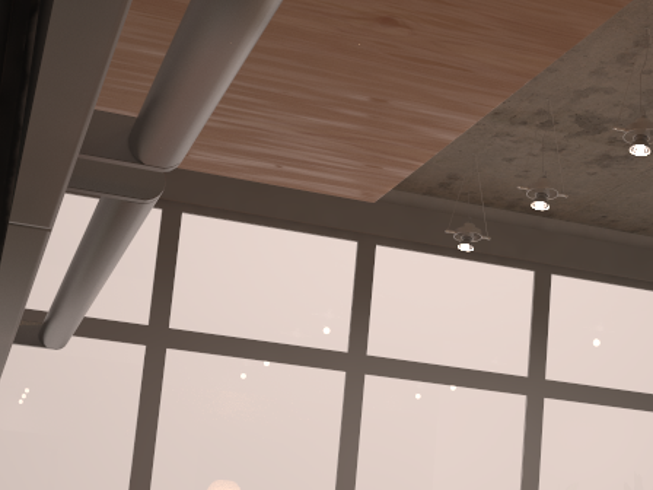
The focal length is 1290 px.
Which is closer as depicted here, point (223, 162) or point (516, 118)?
point (223, 162)

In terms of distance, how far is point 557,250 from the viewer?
7.02 meters

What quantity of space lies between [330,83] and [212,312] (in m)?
3.24

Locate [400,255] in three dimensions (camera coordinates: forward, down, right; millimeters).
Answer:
(6801, 59, 390)

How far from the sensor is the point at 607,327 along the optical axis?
278 inches

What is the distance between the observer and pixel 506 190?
669 cm

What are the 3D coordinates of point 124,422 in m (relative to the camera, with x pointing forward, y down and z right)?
(6.22, 0.85, -0.97)

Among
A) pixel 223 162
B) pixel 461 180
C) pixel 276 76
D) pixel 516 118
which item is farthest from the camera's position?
pixel 461 180

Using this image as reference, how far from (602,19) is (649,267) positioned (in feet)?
14.9

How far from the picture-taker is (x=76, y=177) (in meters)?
0.59

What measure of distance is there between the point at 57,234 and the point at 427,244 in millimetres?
1900

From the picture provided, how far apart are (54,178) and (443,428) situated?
629 centimetres

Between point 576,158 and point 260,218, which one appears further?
point 260,218

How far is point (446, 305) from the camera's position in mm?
6814

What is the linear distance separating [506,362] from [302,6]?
13.8 ft

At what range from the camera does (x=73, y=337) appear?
246 inches

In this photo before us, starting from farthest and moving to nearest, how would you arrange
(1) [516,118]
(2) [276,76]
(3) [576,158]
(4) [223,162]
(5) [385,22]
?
1. (3) [576,158]
2. (1) [516,118]
3. (4) [223,162]
4. (2) [276,76]
5. (5) [385,22]

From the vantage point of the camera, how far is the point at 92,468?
20.1 feet

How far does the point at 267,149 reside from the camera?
3.93 metres

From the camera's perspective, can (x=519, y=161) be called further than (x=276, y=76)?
Yes

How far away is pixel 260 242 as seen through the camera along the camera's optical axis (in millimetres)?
6605

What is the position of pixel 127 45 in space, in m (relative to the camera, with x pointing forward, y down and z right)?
(3.26, -0.49, -0.48)

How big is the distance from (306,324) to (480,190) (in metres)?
1.15
